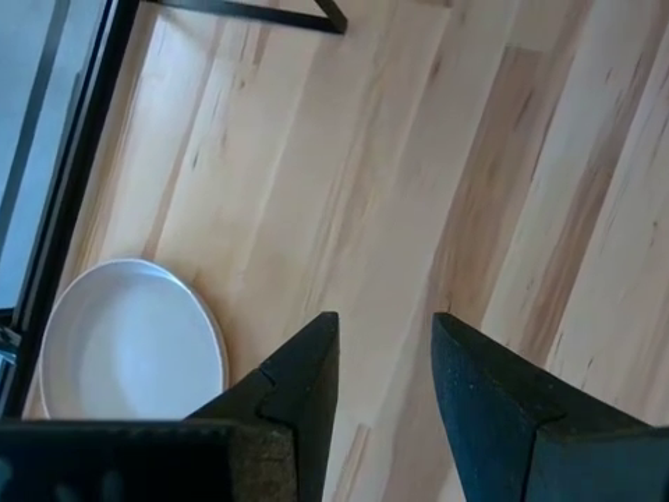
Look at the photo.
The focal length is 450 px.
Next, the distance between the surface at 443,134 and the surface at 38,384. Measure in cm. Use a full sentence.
The surface at 38,384 lies at a distance from the surface at 443,134 of about 42.2 cm.

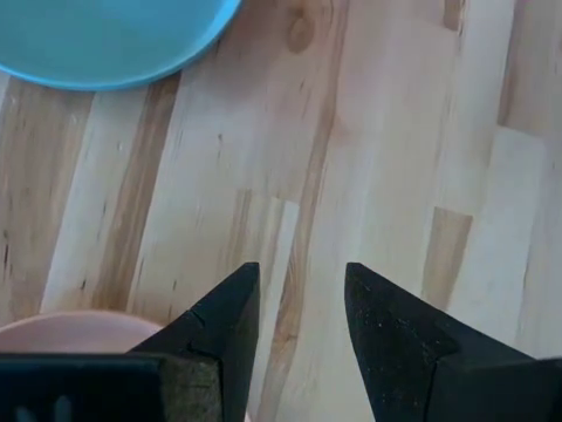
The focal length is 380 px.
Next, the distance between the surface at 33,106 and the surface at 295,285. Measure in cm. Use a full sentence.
The surface at 295,285 lies at a distance from the surface at 33,106 of about 18.2 cm.

